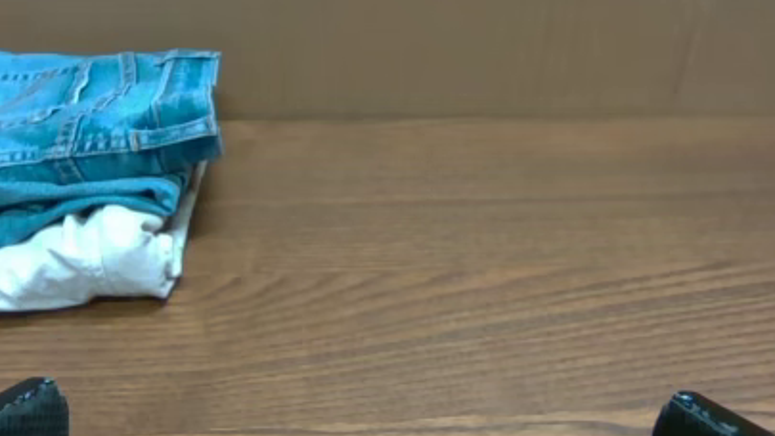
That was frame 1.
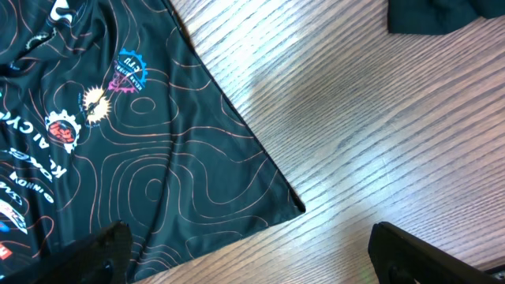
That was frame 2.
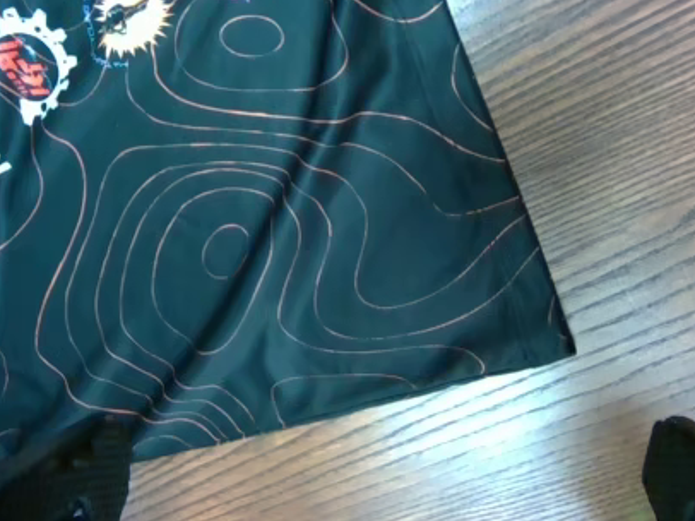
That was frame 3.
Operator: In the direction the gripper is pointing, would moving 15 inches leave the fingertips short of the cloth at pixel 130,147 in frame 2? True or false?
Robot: false
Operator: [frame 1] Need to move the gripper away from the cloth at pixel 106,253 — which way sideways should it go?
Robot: right
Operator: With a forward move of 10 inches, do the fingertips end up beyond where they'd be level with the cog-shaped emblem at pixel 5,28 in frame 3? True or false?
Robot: true
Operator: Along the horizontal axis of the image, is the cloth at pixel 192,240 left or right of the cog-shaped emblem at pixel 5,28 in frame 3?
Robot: right
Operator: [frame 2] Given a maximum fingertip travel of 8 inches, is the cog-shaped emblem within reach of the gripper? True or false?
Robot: false
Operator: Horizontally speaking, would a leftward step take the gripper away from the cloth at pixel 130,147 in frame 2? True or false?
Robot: false
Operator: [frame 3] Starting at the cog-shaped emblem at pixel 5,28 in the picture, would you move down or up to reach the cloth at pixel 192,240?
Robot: down
